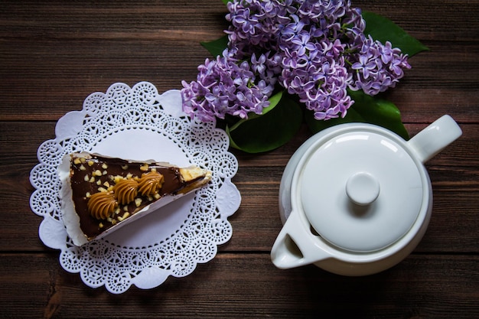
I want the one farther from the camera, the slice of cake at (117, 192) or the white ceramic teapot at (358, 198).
The slice of cake
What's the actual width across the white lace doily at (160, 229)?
0.180 meters
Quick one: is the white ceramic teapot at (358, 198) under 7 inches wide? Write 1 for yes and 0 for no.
1
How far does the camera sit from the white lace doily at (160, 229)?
0.666 meters
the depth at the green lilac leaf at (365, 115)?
0.662 meters
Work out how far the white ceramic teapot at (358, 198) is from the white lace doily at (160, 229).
0.198 meters
